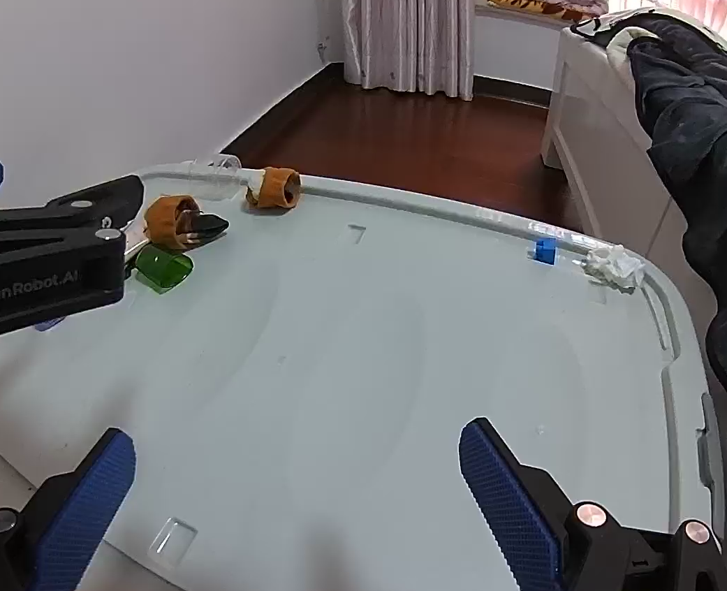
Q1. At what distance from the camera does the spot at (465, 72) appear in millimeters?
A1. 1658

Q2. Could you estimate how much farther the spot at (406, 306) is from the camera than the pale grey plastic bin lid at pixel (363, 374) in millimeters?
A2. 45

Q3. How far from the pale grey plastic bin lid at pixel (363, 374) is the small blue toy brick at pixel (545, 249) in millimeters?
A3. 199

Q4. Compute the depth of the small blue toy brick at pixel (545, 249) in camera coordinates. Give it in millimeters.
A4. 352

Q5. Measure the straight-line distance from the spot at (452, 211) to the spot at (406, 306). Give it in millimeters.
A5. 129

Q6. Which object has the greater depth, the spot at (46, 511) or the spot at (452, 211)?
A6. spot at (452, 211)

Q7. Along the viewing direction, how far away is the spot at (566, 443) in millimeters?
A7. 239

